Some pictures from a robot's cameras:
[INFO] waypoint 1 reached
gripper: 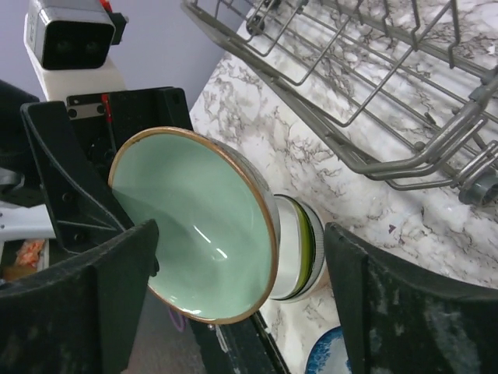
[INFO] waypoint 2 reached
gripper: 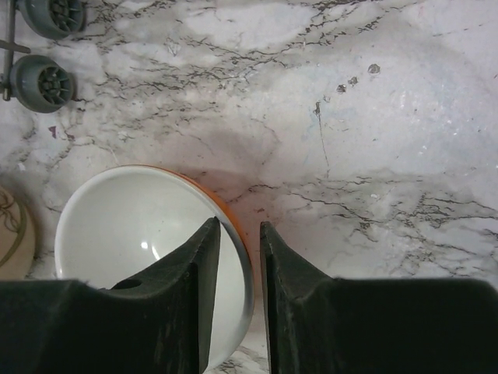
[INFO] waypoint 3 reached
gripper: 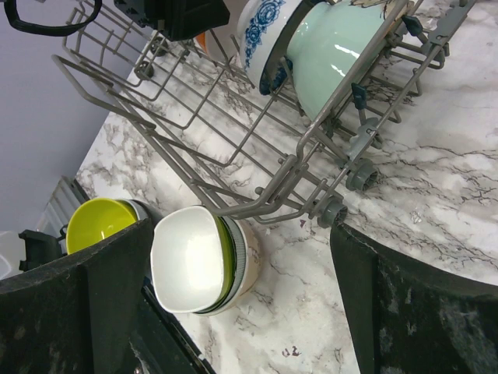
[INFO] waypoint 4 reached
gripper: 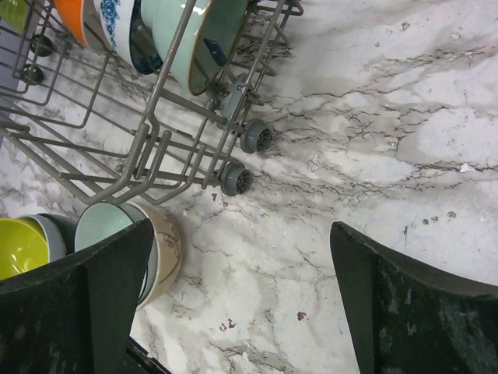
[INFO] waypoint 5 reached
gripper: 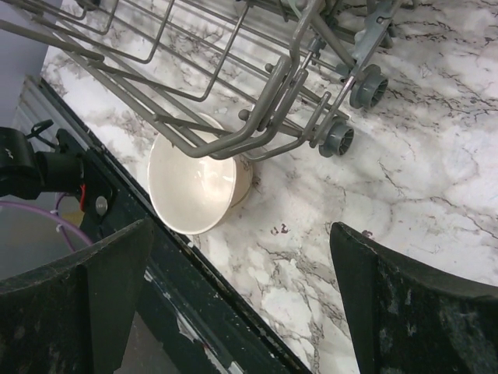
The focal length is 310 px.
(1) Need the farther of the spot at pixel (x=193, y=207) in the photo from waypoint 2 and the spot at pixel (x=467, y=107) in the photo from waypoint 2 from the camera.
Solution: The spot at pixel (x=193, y=207) in the photo from waypoint 2
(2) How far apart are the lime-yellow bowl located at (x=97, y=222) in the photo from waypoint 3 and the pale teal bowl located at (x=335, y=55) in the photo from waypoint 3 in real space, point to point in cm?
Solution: 36.7 centimetres
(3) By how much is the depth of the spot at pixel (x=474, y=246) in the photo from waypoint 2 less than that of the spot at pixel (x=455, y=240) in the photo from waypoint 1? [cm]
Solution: 11.2 centimetres
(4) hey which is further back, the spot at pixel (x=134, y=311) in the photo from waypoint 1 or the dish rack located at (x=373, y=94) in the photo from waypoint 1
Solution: The dish rack located at (x=373, y=94) in the photo from waypoint 1
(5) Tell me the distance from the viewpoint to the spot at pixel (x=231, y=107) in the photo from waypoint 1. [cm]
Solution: 58.8 centimetres
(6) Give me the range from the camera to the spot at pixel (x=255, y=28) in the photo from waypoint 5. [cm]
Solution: 32.6 centimetres
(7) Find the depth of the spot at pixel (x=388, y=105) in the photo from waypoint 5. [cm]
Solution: 25.6 centimetres
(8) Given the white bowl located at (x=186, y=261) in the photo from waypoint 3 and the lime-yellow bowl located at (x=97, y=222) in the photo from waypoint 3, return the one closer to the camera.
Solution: The white bowl
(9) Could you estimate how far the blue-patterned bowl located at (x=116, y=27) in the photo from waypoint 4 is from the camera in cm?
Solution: 25.9 centimetres
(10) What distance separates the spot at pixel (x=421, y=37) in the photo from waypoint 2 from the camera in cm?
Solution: 15.4 centimetres
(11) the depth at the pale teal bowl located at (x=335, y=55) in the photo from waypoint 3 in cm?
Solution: 22.7 centimetres
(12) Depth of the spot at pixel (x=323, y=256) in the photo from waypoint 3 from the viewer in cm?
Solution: 32.7 centimetres
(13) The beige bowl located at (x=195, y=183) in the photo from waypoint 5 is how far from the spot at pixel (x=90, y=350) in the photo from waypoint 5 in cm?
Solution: 27.0 centimetres
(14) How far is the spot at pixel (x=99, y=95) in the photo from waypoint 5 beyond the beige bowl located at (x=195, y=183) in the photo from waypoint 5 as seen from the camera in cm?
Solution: 12.7 centimetres
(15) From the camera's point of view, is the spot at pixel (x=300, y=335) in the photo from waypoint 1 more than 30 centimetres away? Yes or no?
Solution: Yes
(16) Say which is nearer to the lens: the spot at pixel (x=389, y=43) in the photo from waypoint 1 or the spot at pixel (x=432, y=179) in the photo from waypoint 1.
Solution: The spot at pixel (x=432, y=179) in the photo from waypoint 1
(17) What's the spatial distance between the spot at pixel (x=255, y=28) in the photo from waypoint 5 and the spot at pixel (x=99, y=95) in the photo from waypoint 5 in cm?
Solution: 29.5 centimetres
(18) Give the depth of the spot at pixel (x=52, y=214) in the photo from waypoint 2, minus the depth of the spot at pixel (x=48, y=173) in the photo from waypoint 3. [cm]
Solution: -43.2 centimetres
